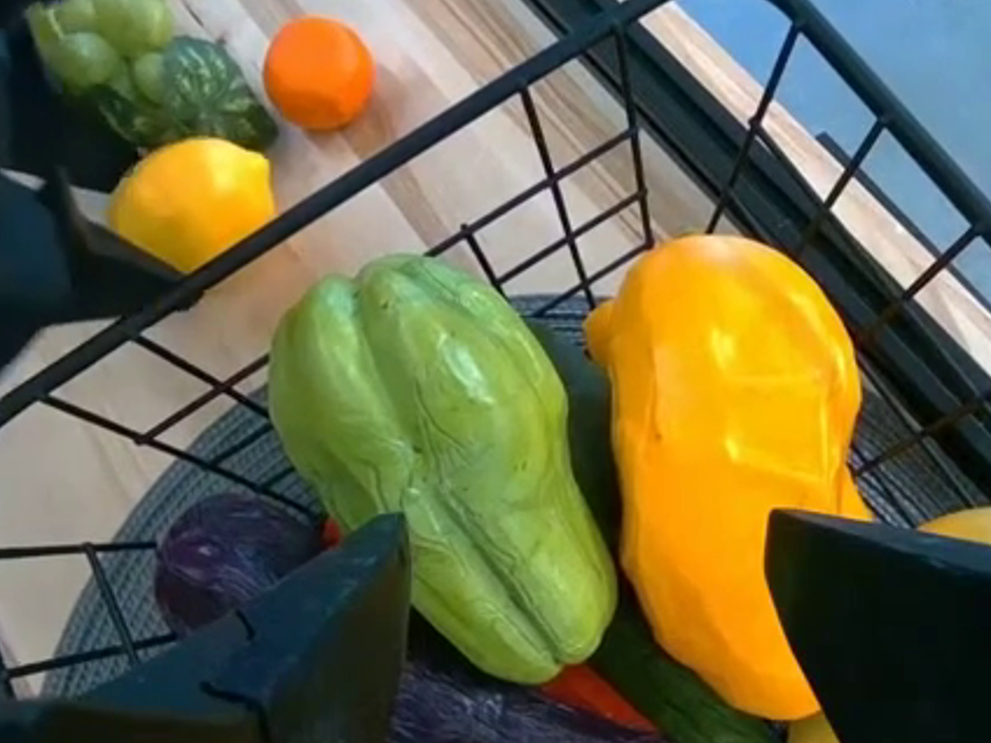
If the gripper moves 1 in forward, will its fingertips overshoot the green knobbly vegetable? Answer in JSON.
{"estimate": false}
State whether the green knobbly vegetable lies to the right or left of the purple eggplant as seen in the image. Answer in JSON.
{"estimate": "right"}
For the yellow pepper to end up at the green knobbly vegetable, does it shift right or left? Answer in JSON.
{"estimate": "left"}
